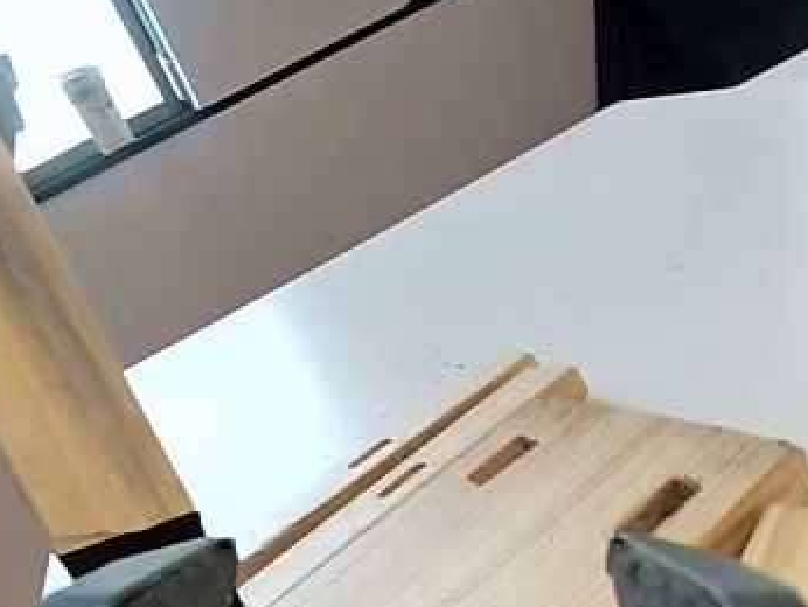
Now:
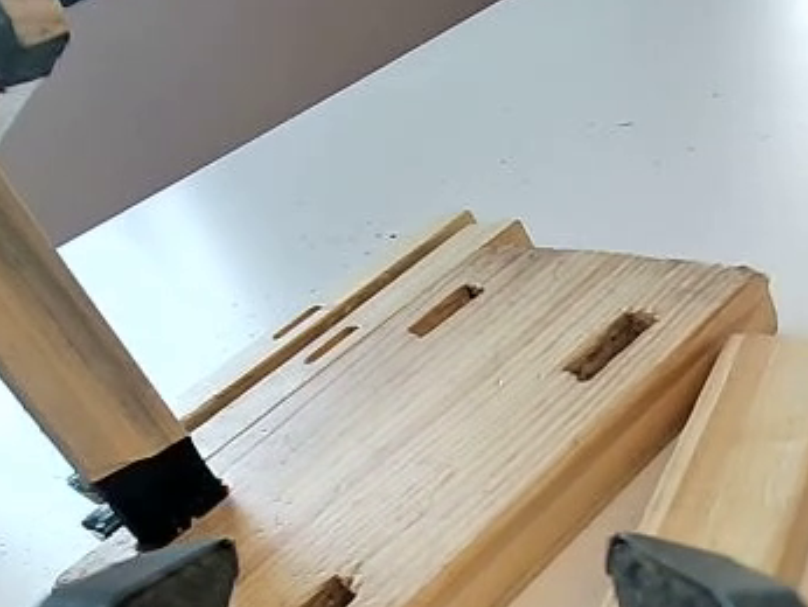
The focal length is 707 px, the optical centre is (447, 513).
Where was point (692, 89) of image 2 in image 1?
[748, 234]
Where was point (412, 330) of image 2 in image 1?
[471, 478]
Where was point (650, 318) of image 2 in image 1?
[695, 485]
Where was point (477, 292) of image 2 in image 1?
[532, 445]
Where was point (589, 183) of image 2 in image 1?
[649, 324]
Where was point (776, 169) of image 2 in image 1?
out of view
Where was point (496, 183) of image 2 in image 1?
[561, 317]
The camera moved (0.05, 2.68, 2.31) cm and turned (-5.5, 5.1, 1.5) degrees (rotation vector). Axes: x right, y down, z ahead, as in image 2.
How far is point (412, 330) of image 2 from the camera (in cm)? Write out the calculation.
In image 1: (471, 478)
Lens distortion: small
With the camera's turn undone = (471, 478) rotated by (5.5, -5.1, -1.5) degrees = (406, 410)
Disparity in y = 410 - 330 = 80 px
Pixels from centre = 410 - 513 = -103 px
Depth = (focal length · move down - pixels from centre · move ahead) / disparity = (707 · 2.68 - (-103) · 2.31) / 80 = (1894.76 - (-237.93)) / 80 = 2132.69 / 80 = 26.7 cm
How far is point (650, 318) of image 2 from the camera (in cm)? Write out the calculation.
In image 1: (695, 485)
Lens distortion: small
With the camera's turn undone = (695, 485) rotated by (5.5, -5.1, -1.5) degrees = (626, 413)
Disparity in y = 413 - 318 = 95 px
Pixels from centre = 413 - 513 = -100 px
Depth = (focal length · move down - pixels from centre · move ahead) / disparity = (707 · 2.68 - (-100) · 2.31) / 95 = (1894.76 - (-231)) / 95 = 2125.76 / 95 = 22.4 cm
